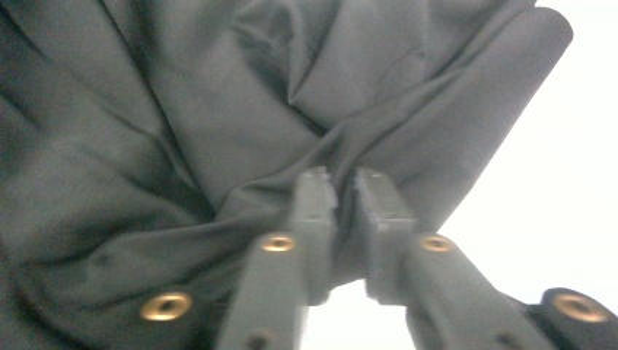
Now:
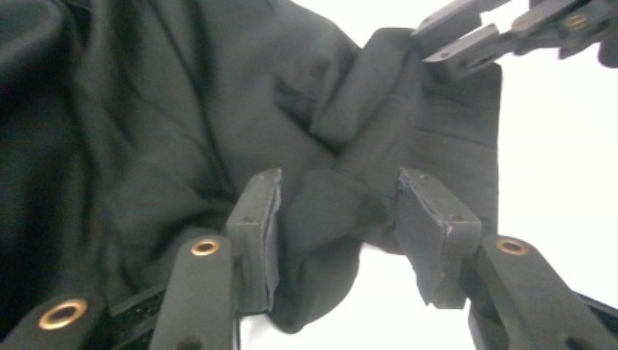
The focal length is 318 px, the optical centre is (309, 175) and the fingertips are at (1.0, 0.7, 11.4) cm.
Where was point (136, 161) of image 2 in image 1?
[39, 145]
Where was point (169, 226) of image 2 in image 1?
[92, 233]
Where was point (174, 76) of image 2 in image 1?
[91, 29]
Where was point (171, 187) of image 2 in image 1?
[93, 180]
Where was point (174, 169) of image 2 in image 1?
[99, 158]
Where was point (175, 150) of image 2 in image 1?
[101, 132]
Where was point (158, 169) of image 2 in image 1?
[74, 157]
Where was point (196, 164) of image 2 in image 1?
[133, 151]
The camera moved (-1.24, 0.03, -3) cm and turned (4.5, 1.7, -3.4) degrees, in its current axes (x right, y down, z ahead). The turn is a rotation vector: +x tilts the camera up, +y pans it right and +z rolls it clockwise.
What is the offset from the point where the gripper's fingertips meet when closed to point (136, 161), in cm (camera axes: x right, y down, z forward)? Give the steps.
In image 1: (39, 145)
Lens distortion: small
With the camera's turn undone = (39, 145) rotated by (-4.5, -1.7, 3.4) degrees = (26, 153)
Parallax in x = 26 - 136 = -110 px
Pixels from centre = 26 - 309 = -283 px
Depth = (focal length * move right - pixels from centre * move ahead) / parallax = (318 * (-1.24) - (-283) * (-3)) / (-110) = (-394.32 - 849) / (-110) = -1243.32 / (-110) = 11.3 cm
Right of the camera = (x - centre x) * depth / focal length = (136 - 309) * 11.3 / 318 = -6.1 cm
Down from the camera = (y - centre y) * depth / focal length = (161 - 175) * 11.3 / 318 = -0.5 cm
From the fingertips = (right, down, depth) - fingertips = (-6.1, -0.5, 11.3) - (1.0, 0.7, 11.4) = (-7.1, -1.2, -0.1) cm
Would the fingertips close on that exact spot? no
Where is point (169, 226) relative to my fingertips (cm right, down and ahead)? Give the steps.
In image 1: (92, 233)
Lens distortion: small
With the camera's turn undone = (92, 233) rotated by (-4.5, -1.7, 3.4) degrees = (70, 247)
Parallax in x = 70 - 169 = -99 px
Pixels from centre = 70 - 309 = -239 px
Depth = (focal length * move right - pixels from centre * move ahead) / parallax = (318 * (-1.24) - (-239) * (-3)) / (-99) = (-394.32 - 717) / (-99) = -1111.32 / (-99) = 11.2 cm
Right of the camera = (x - centre x) * depth / focal length = (169 - 309) * 11.2 / 318 = -4.9 cm
Down from the camera = (y - centre y) * depth / focal length = (226 - 175) * 11.2 / 318 = 1.8 cm
From the fingertips = (right, down, depth) - fingertips = (-4.9, 1.8, 11.2) - (1.0, 0.7, 11.4) = (-5.9, 1.1, -0.2) cm
Would the fingertips close on that exact spot? no
